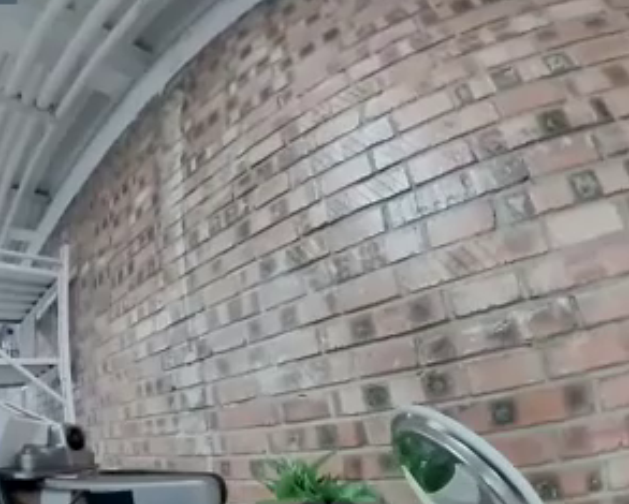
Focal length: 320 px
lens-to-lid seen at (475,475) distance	12.2 cm
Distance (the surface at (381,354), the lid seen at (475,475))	40.5 cm
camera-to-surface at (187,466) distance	71.4 cm
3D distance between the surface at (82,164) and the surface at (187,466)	183.4 cm
